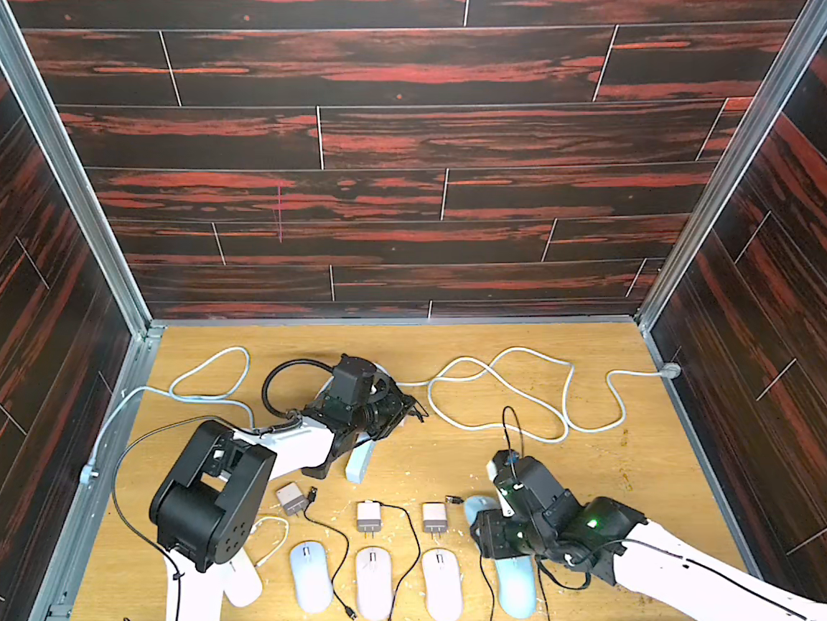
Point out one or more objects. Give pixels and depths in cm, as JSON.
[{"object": "white wireless mouse", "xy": [242, 584], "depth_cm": 86.0}, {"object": "white mouse", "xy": [309, 560], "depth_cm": 84.7}, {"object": "pink mouse", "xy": [445, 597], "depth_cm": 83.4}, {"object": "white charging cable", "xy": [286, 538], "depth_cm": 89.7}, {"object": "white cable left side", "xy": [89, 474], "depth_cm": 101.4}]
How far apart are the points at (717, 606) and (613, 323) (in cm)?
86.7
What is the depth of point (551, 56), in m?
0.810
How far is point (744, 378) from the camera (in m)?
0.937
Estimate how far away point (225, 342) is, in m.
1.201
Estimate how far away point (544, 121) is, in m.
0.887
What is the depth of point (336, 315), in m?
1.274
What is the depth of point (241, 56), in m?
0.809
